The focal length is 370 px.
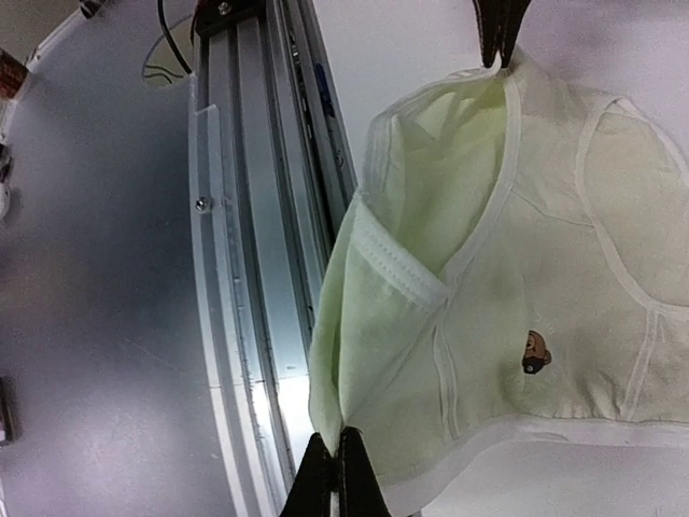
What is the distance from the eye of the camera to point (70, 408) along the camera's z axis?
0.26 m

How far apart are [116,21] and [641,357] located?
65.3cm

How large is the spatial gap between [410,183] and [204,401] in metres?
0.18

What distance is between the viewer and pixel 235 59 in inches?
10.82

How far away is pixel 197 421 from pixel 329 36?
30.4cm

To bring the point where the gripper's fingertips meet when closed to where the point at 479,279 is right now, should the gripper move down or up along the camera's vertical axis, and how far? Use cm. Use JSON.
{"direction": "up", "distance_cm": 4.2}

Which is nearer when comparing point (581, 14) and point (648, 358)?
point (648, 358)

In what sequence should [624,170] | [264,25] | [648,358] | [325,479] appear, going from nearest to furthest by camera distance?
[325,479]
[648,358]
[624,170]
[264,25]

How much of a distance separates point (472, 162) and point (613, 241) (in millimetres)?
97

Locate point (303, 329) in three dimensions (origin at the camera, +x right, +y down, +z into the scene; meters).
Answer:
(-0.019, 0.040, 0.208)

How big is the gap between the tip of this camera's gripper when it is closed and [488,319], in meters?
0.12

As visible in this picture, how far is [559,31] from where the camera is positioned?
0.683ft

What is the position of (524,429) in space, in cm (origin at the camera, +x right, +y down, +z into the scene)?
(10.1, 9.1, 16.7)

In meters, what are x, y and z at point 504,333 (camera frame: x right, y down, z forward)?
(0.087, 0.038, 0.177)

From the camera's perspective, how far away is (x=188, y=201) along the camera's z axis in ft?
0.82

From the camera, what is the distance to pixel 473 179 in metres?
0.19

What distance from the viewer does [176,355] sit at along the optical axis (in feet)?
0.74

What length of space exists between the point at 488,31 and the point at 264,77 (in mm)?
175

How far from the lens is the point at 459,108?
7.74 inches

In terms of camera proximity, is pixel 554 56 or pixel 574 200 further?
pixel 554 56

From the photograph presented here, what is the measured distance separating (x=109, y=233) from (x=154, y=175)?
0.07 metres

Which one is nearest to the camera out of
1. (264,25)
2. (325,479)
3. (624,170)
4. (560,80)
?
(325,479)

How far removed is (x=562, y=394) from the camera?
0.542 feet

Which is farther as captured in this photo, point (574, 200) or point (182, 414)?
point (182, 414)

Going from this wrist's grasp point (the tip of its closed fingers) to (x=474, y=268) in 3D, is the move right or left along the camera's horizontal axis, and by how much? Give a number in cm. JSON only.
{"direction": "right", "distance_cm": 7.2}

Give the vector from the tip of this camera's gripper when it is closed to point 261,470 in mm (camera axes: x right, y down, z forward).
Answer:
(-45, 74, 101)

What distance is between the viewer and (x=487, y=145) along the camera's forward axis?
7.63 inches
